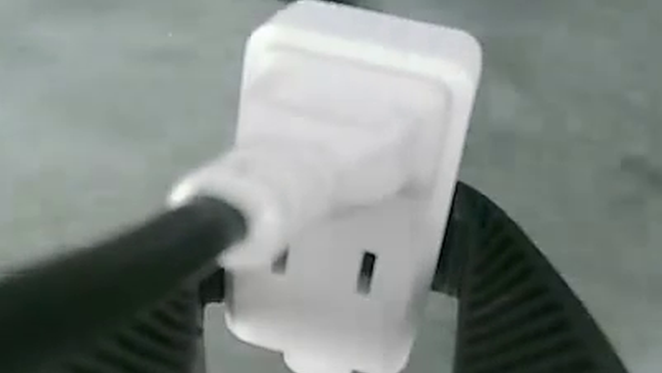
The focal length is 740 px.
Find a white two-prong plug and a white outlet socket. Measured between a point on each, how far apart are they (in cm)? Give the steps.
White two-prong plug: at (307, 164), depth ≈ 9.9 cm
White outlet socket: at (354, 188), depth ≈ 10.5 cm
Difference in the image plane ≈ 0.7 cm
Depth difference = 10.5 - 9.9 = 0.6 cm
Distance = sqrt(difference in the image plane^2 + depth difference^2) = sqrt(0.7^2 + 0.6^2) = 0.9 cm
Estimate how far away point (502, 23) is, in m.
0.183
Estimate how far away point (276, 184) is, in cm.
9.2
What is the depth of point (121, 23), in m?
0.182
